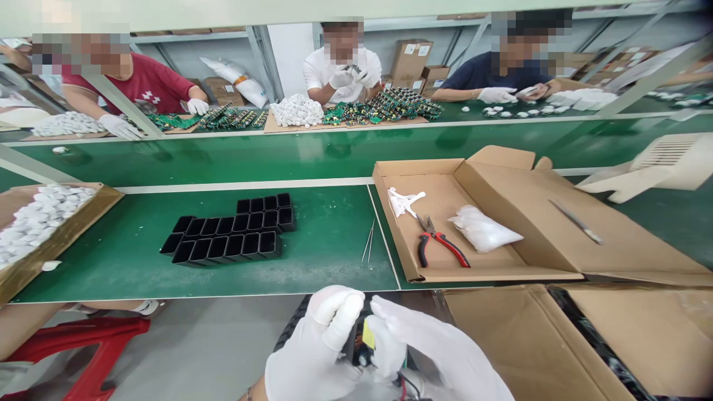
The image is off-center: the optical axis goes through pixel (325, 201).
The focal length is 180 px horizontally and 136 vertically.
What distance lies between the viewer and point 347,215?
45.2 cm

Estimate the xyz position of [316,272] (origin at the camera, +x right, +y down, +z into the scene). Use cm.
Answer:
(-1.8, 19.0, 35.6)

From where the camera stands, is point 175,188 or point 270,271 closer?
point 270,271

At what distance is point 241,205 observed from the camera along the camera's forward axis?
1.398ft

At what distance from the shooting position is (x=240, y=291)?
0.339m

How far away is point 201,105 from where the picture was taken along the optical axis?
0.863m

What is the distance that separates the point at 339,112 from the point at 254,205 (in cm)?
72.6

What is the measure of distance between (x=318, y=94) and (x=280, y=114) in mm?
265

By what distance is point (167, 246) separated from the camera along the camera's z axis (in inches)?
14.06

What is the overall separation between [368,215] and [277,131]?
2.157ft

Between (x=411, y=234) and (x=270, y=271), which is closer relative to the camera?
(x=270, y=271)

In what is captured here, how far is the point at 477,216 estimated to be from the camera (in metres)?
0.375

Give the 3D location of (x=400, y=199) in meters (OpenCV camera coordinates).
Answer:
(0.193, -0.005, 0.460)

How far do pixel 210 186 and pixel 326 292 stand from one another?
1.792 feet

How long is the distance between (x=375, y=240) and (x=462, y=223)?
0.631ft

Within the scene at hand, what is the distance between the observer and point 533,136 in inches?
44.80

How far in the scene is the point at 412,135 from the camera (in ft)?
3.660

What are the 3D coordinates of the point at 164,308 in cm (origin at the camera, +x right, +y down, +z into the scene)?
(-85.8, 75.2, 94.0)

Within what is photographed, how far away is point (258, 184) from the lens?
57.0 cm

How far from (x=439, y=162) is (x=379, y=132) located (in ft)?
1.662
